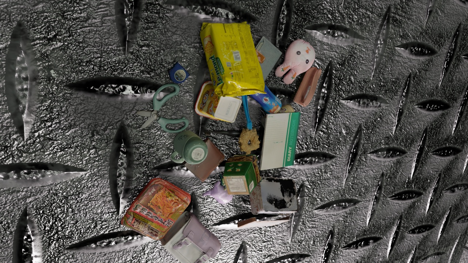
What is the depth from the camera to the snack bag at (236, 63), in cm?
98.9
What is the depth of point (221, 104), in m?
0.99
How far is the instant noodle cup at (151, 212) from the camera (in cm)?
107.9
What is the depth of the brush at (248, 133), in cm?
114.4
